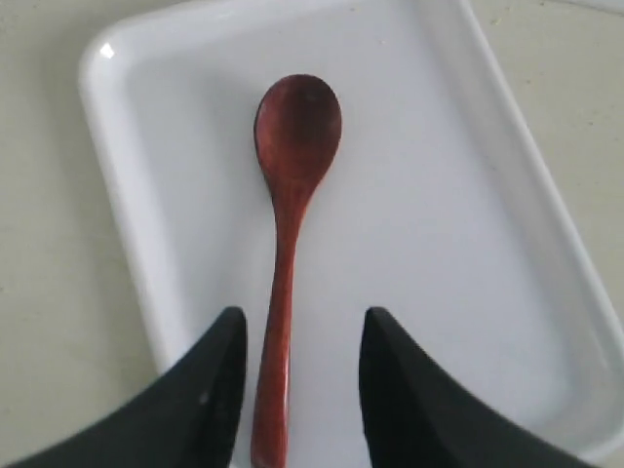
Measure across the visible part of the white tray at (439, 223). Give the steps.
Actual size ≈ 19.8 cm
Edge pixels: (141, 301), (553, 186)
Size in pixels = √((553 - 141)² + (301 - 186)²) = 428 px
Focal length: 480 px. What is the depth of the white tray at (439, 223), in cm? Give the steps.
Depth = focal length × actual size / size in pixels = 480 × 19.8 / 428 = 22.2 cm
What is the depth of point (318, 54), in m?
0.247
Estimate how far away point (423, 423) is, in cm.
7.1
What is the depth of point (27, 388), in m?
0.211
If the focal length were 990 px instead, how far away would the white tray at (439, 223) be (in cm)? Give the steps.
Depth = focal length × actual size / size in pixels = 990 × 19.8 / 428 = 45.8 cm
